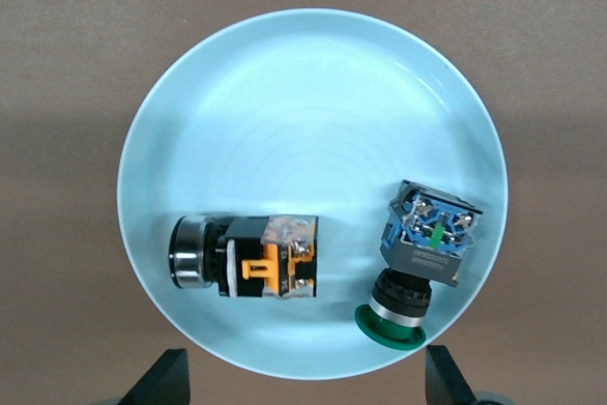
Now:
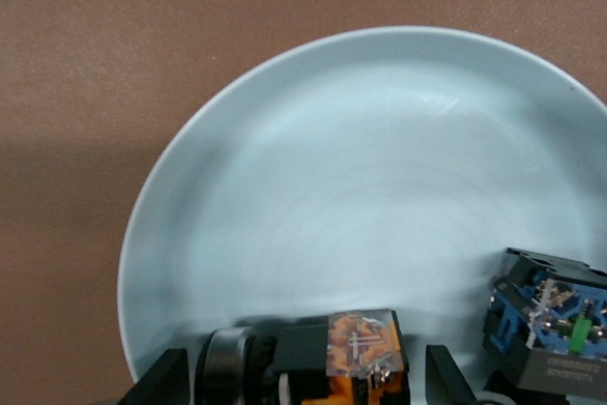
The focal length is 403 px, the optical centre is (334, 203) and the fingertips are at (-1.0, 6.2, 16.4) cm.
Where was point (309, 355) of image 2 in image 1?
[251, 232]
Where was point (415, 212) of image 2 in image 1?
[338, 147]
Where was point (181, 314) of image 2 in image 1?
[161, 205]
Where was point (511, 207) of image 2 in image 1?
[408, 150]
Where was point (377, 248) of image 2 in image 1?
[308, 169]
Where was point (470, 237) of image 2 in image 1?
[378, 170]
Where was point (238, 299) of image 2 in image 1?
[204, 199]
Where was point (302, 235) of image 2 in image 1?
[255, 154]
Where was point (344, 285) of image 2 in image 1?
[283, 195]
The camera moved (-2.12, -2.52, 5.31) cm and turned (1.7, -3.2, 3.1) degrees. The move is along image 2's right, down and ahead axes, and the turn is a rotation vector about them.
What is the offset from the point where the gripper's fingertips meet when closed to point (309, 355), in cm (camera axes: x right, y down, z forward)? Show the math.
Match in image 1: (251, 232)
Lens distortion: small
Corrected for the turn = (251, 232) rotated by (-1.7, 3.2, -3.1) degrees = (276, 248)
Shift in y = 248 − 355 = -107 px
Pixels from centre = 248 − 203 = 45 px
Depth = (focal length × move down − pixels from centre × move ahead) / shift = (403 × (-2.52) − 45 × 5.31) / (-107) = (-1015.56 − 238.95) / (-107) = -1254.51 / (-107) = 11.7 cm
Right of the camera = (x − centre x) × depth / focal length = (309 − 334) × 11.7 / 403 = -0.7 cm
Down from the camera = (y − centre y) × depth / focal length = (355 − 203) × 11.7 / 403 = 4.4 cm
From the fingertips = (right, down, depth) − fingertips = (-0.7, 4.4, 11.7) − (-1.0, 6.2, 16.4) = (0.3, -1.8, -4.7) cm
Is that point where the fingertips would close? no
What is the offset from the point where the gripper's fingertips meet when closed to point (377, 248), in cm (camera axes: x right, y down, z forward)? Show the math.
Match in image 1: (308, 169)
Lens distortion: small
Corrected for the turn = (308, 169) rotated by (-1.7, 3.2, -3.1) degrees = (329, 182)
Shift in y = 182 − 248 = -66 px
Pixels from centre = 182 − 203 = -21 px
Depth = (focal length × move down − pixels from centre × move ahead) / shift = (403 × (-2.52) − (-21) × 5.31) / (-66) = (-1015.56 − (-111.51)) / (-66) = -904.05 / (-66) = 13.7 cm
Right of the camera = (x − centre x) × depth / focal length = (377 − 334) × 13.7 / 403 = 1.5 cm
Down from the camera = (y − centre y) × depth / focal length = (248 − 203) × 13.7 / 403 = 1.5 cm
From the fingertips = (right, down, depth) − fingertips = (1.5, 1.5, 13.7) − (-1.0, 6.2, 16.4) = (2.5, -4.7, -2.7) cm
Is that point where the fingertips would close? no
